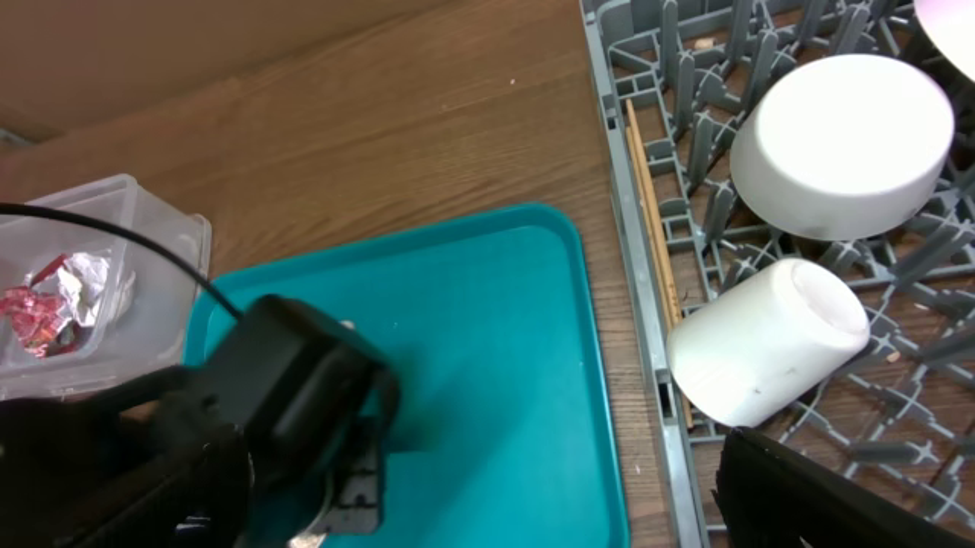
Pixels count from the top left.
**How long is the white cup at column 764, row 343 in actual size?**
Best guess, 4.0 inches.

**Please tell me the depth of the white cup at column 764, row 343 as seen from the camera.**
Around 9.9 inches.

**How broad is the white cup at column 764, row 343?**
That'd be about 2.5 inches.

